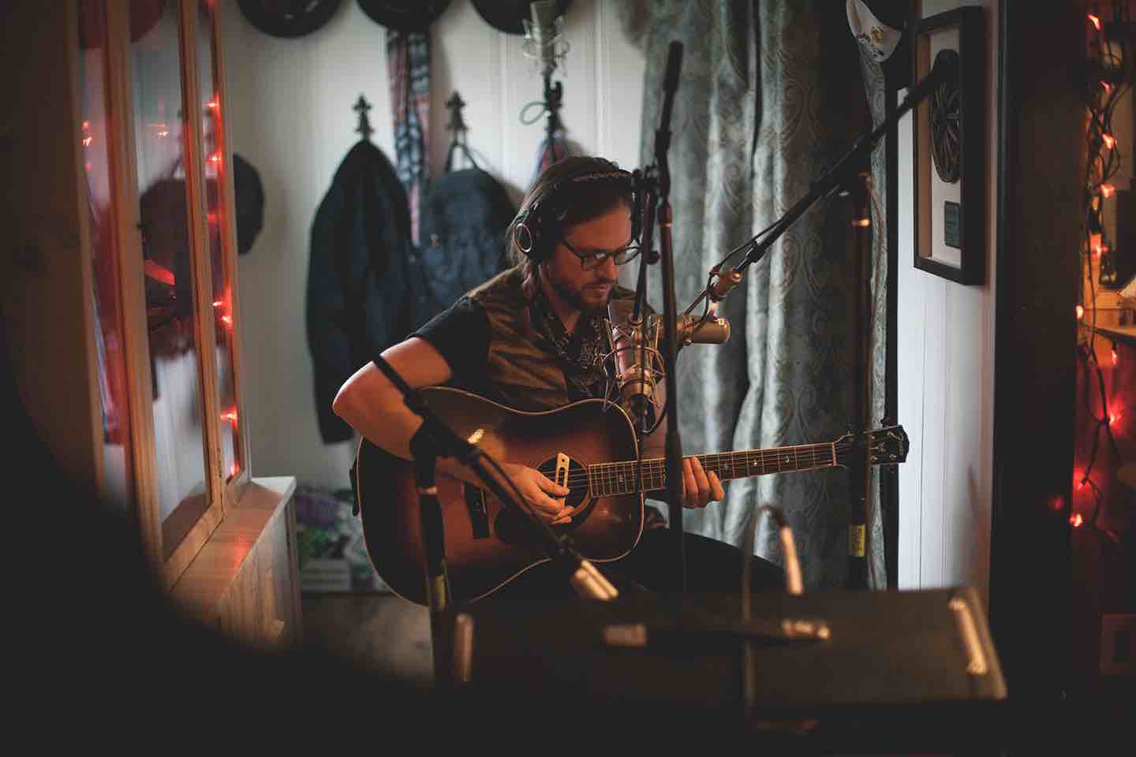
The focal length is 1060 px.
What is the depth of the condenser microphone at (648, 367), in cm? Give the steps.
Edges: (644, 307), (644, 435)
Physical span across the view ≈ 23.0 cm
Span in the image = 435 − 307 = 128 px
Depth = focal length × physical span ÷ span in the image = 1060 × 23.0 ÷ 128 = 190.5 cm
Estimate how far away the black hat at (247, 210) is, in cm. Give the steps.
Edges: (238, 154), (243, 255)
Physical span across the view ≈ 36.2 cm
Span in the image = √((243 − 238)² + (255 − 154)²) = 101 px
Depth = focal length × physical span ÷ span in the image = 1060 × 36.2 ÷ 101 = 379.9 cm
